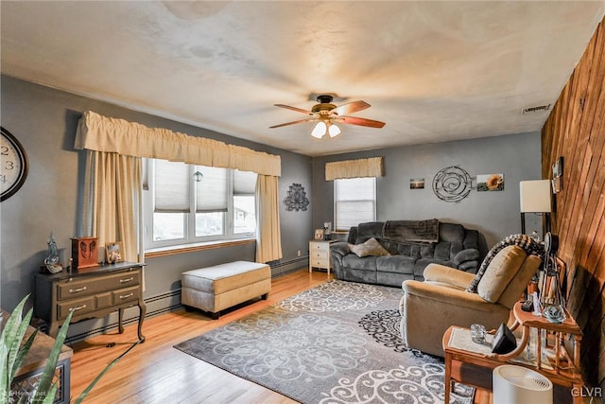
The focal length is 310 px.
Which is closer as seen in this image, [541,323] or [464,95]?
[541,323]

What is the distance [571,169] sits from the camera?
9.18 feet

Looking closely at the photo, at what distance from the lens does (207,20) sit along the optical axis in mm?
1892

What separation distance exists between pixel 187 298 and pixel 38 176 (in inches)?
80.6

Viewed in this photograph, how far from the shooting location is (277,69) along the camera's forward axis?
2568 mm

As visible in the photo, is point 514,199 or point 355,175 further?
point 355,175

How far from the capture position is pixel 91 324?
3143 mm

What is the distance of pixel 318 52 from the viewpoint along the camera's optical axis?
7.50ft

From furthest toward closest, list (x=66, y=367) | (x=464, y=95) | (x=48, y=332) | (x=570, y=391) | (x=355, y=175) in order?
1. (x=355, y=175)
2. (x=464, y=95)
3. (x=48, y=332)
4. (x=570, y=391)
5. (x=66, y=367)

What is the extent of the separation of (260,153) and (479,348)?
419cm

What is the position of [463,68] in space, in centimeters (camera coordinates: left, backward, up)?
(-135, -258, 112)

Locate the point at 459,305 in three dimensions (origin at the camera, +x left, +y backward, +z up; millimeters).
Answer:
(-1273, -2488, -833)

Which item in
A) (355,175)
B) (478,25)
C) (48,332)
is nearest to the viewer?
(478,25)

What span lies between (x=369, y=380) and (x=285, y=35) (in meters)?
2.57

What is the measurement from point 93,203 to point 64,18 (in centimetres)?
181

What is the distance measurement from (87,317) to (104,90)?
211 centimetres

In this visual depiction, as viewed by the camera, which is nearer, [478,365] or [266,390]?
[478,365]

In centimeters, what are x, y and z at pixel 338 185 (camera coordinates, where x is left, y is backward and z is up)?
(-79, -666, 35)

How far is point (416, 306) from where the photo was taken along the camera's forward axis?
2650mm

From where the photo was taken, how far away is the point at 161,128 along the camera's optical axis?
3822 millimetres

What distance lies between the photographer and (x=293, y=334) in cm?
317

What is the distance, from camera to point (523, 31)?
204cm

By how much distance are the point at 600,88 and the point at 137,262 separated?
4333 millimetres
